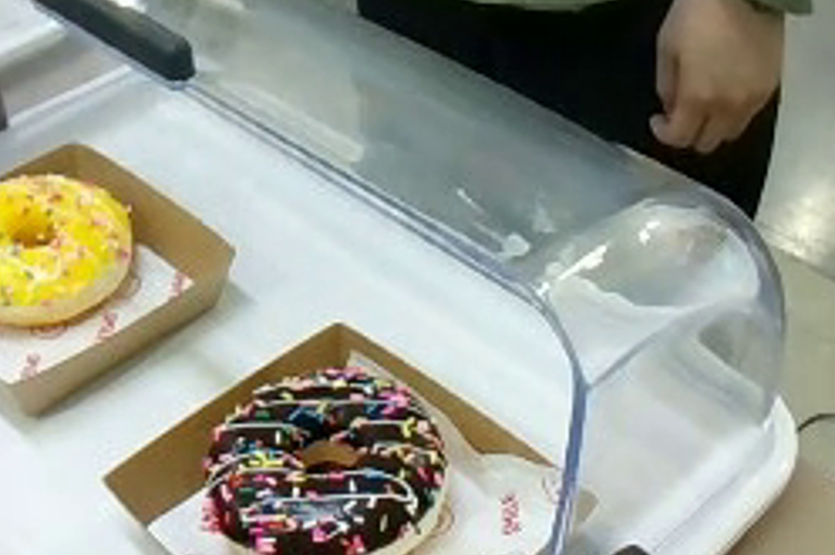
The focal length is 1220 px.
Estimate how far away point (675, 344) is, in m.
0.361
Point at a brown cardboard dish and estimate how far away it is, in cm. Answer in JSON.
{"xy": [186, 247], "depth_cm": 59.4}
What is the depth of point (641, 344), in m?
0.341
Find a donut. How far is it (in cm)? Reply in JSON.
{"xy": [328, 465], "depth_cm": 45.6}
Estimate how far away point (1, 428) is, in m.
0.530
